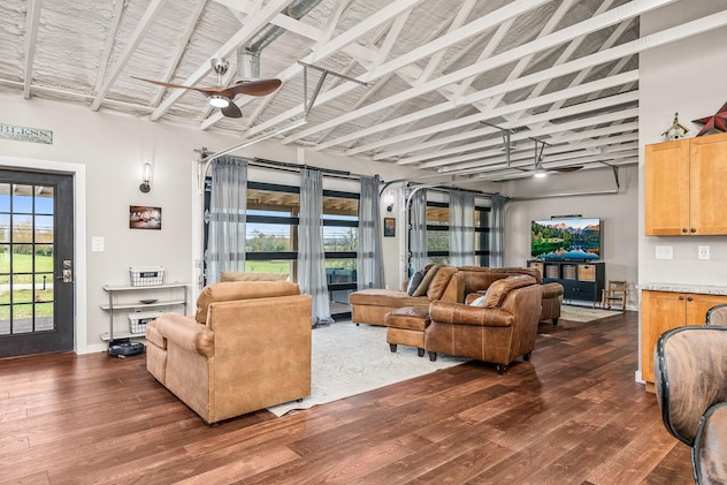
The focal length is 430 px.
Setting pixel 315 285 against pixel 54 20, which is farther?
pixel 315 285

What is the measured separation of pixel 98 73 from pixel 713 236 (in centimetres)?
589

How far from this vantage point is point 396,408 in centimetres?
334

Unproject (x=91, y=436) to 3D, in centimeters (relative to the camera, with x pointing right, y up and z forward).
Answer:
(-181, -128, 285)

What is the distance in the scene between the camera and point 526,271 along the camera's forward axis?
22.0ft

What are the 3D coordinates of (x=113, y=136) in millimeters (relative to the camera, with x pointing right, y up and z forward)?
(-3089, 1307, 5287)

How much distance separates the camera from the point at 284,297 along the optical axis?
11.0 ft

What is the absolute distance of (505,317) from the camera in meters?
4.11

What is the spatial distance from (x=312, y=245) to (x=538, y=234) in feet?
19.4

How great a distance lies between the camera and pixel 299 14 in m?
3.46

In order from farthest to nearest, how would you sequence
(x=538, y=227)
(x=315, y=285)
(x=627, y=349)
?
(x=538, y=227) → (x=315, y=285) → (x=627, y=349)

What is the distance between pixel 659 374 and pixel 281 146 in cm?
619

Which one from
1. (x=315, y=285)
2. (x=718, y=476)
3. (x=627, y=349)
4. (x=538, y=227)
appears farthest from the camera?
(x=538, y=227)

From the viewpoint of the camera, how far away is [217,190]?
6005 mm

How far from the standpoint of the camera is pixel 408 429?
2957 mm

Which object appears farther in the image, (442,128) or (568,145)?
(568,145)

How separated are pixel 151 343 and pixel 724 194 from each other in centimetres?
506

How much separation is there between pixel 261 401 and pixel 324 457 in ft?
2.76

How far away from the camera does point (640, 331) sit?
3.83 m

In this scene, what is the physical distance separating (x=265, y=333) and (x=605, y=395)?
113 inches

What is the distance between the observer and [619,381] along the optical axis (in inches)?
156

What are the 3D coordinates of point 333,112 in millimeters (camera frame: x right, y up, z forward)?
(-432, 1845, 6056)

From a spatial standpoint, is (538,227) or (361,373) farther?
(538,227)
